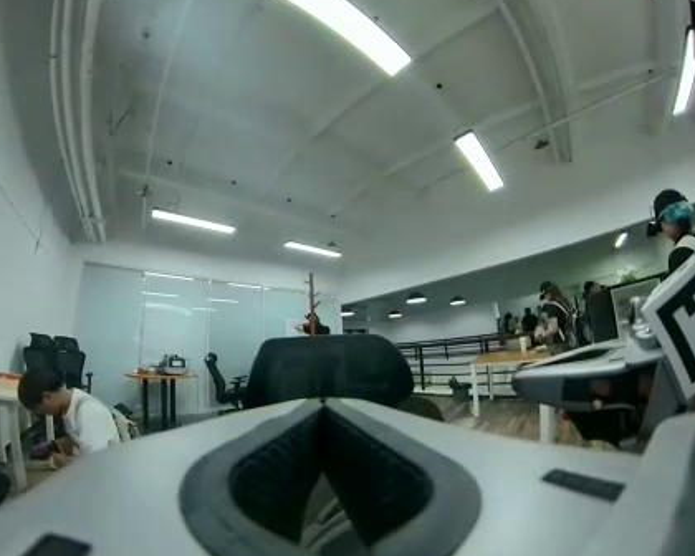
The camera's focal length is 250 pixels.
Can you tell if pixel (113, 331) is closer to the camera than pixel (351, 349)?
no
Calculate the distance from pixel (118, 217) to pixel (184, 83). (in meters) Tell me briefly.
Just about 2.61m.
Which is at less depth: pixel (460, 98) or pixel (378, 136)? Tell me briefly.
Pixel (460, 98), it seems.
If you measured from the camera, how much farther would pixel (118, 217) be than pixel (184, 83)? (in meters) Answer in a sentence.
I'd say 1.21m.
How far back from the lens is pixel (440, 194)? (in meters) Tell me briefly.
About 4.33m from the camera.
How distant is pixel (351, 349) from pixel (113, 331)? (in meters) Tell me briefly.
About 4.05m apart.
